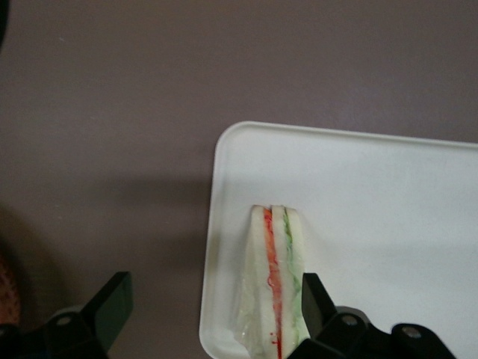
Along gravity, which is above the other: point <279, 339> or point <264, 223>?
point <279, 339>
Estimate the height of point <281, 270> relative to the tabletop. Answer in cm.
5.1 cm
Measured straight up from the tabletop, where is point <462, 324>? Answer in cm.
0.0 cm
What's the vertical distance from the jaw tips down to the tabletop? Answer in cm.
15.3 cm
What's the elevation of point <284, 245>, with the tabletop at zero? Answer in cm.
3.3 cm
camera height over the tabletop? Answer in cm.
30.9 cm
